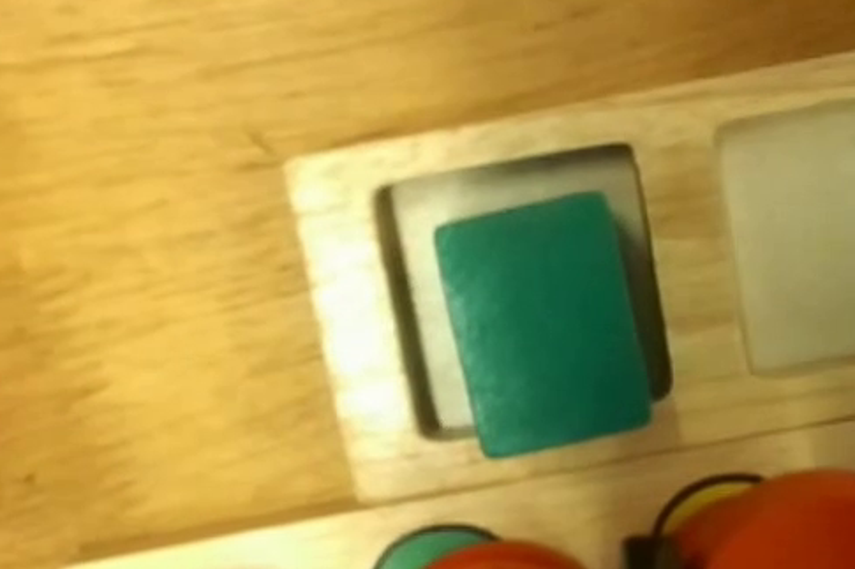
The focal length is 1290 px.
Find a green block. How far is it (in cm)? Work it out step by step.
Position in the image: (531, 258)
Edges: (519, 208), (571, 442)
Size in the image = sqrt((571 - 519)^2 + (442 - 208)^2) = 240 px
Actual size ≈ 3.2 cm
Distance = focal length * actual size / size in the image = 1290 * 3.2 / 240 = 17.2 cm
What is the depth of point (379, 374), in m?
0.195
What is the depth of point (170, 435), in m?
0.210
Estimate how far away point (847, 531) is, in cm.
16.2
